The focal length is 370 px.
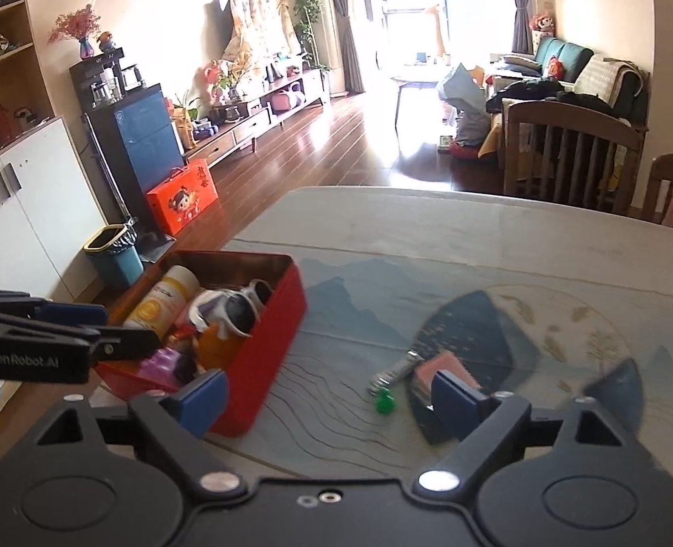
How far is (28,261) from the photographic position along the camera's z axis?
4.457ft

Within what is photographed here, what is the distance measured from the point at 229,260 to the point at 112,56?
231.8cm

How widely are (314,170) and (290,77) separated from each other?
1.728 meters

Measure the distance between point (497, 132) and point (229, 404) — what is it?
200.6cm

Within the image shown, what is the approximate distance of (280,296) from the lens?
346mm

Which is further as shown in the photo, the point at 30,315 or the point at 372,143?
the point at 372,143

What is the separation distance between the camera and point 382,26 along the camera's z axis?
13.888 ft

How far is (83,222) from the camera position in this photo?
1657 millimetres

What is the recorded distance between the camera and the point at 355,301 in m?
0.413

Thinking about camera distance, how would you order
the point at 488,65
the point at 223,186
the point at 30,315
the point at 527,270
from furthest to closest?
the point at 488,65 → the point at 223,186 → the point at 527,270 → the point at 30,315

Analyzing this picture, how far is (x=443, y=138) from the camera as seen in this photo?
2575 mm

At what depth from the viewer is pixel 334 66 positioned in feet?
13.898

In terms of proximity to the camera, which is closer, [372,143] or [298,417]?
[298,417]

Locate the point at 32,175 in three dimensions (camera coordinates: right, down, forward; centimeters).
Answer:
(-146.6, -49.7, 131.1)

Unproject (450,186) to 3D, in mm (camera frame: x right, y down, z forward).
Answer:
(720, -554, 2240)

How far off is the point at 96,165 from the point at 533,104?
2.254 metres

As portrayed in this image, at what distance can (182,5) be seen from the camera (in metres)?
2.286

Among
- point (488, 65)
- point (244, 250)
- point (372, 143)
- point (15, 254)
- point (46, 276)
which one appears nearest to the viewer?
point (244, 250)

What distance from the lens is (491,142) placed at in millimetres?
1832

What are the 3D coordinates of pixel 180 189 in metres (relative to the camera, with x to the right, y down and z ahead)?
(-0.974, -0.533, 2.162)

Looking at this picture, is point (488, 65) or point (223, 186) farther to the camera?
point (488, 65)

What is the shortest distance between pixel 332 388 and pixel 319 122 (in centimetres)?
374.0

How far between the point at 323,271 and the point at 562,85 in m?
2.436
